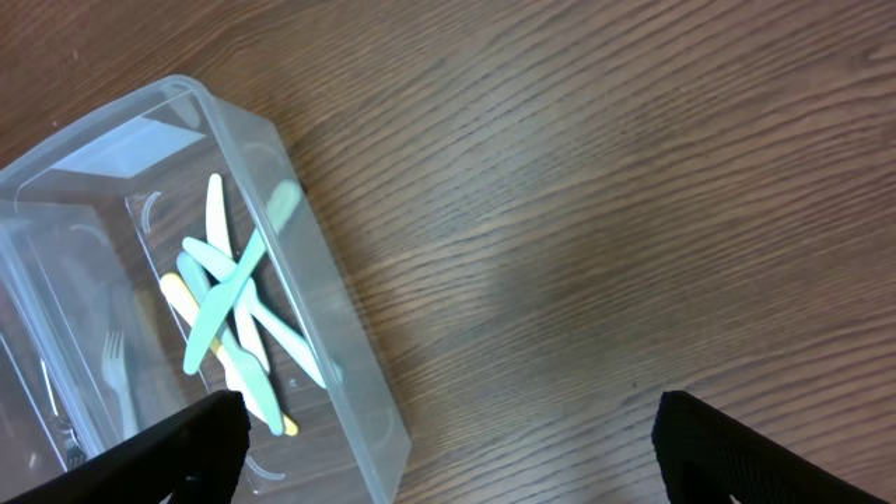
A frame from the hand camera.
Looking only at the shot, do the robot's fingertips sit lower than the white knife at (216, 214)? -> yes
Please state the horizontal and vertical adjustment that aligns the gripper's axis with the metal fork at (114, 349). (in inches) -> 10.8 in to the left, 6.2 in down
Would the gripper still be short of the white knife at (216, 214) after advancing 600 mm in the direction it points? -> no
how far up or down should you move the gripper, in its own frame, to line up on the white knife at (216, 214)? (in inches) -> 2.2 in down
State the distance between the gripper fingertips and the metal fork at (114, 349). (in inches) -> 15.4 in
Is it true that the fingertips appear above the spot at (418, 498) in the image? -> yes
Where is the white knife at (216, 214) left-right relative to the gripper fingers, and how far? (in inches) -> 7.4 in to the left
